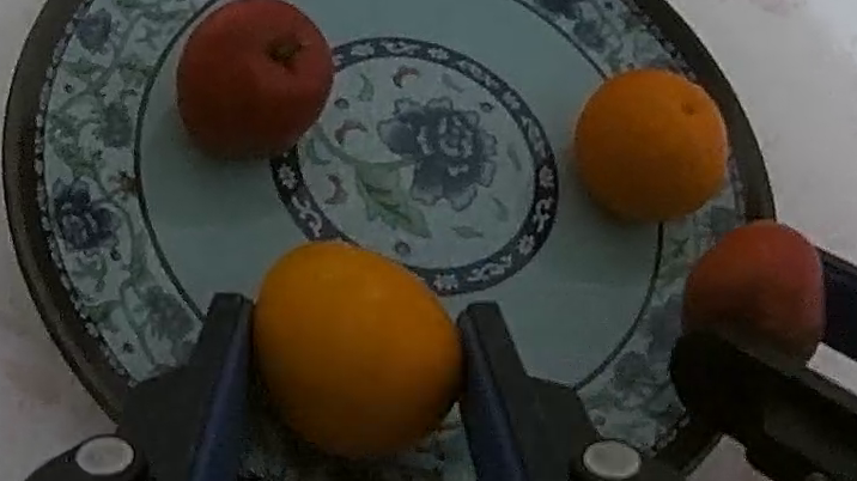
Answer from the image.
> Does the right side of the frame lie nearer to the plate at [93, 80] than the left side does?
no
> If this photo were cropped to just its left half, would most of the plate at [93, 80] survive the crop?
yes
